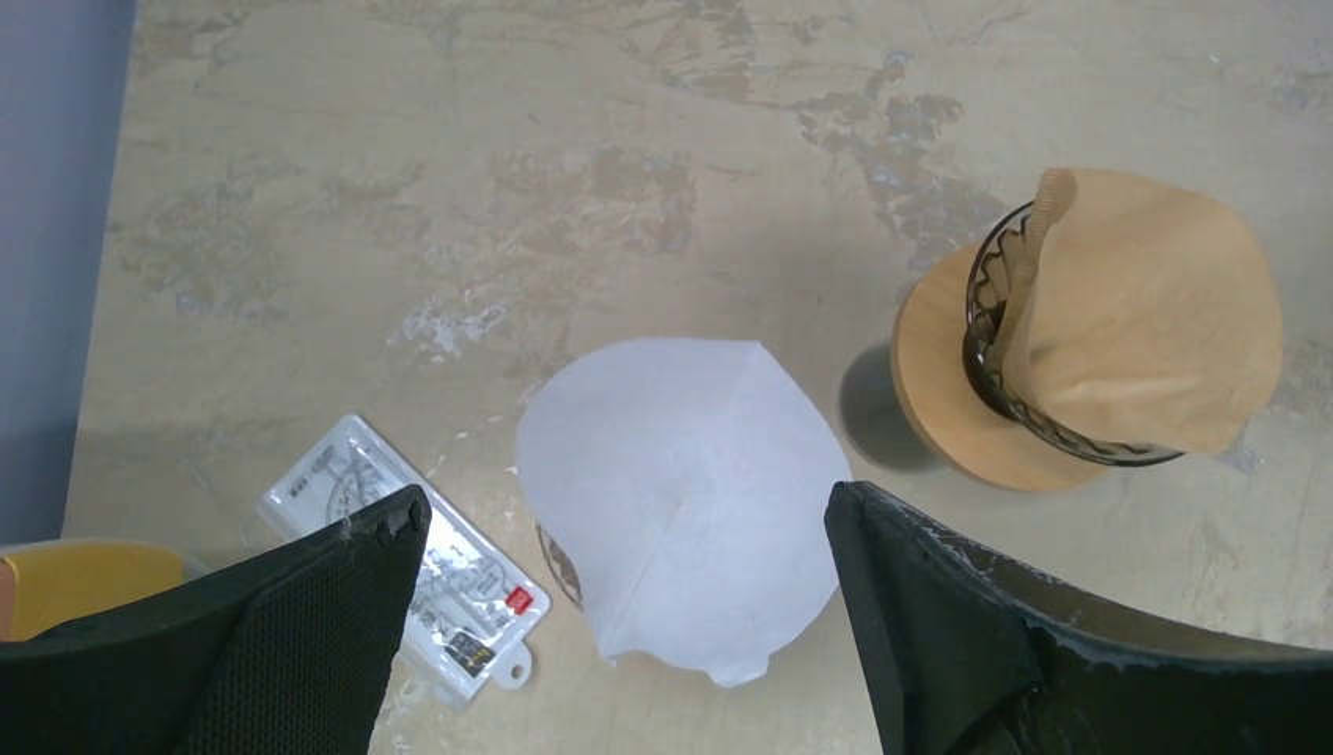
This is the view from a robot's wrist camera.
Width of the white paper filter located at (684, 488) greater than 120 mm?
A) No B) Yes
A) No
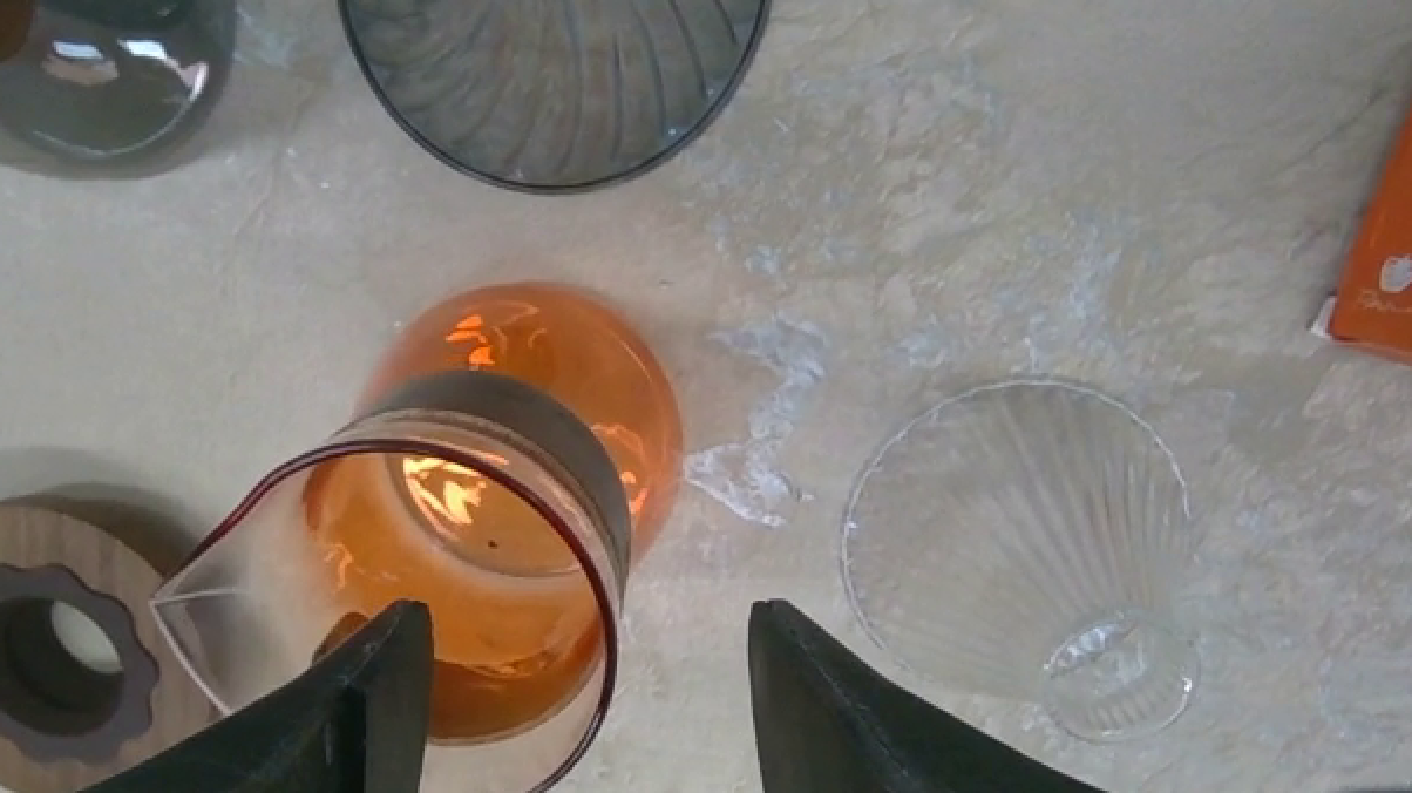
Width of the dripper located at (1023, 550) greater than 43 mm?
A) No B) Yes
B) Yes
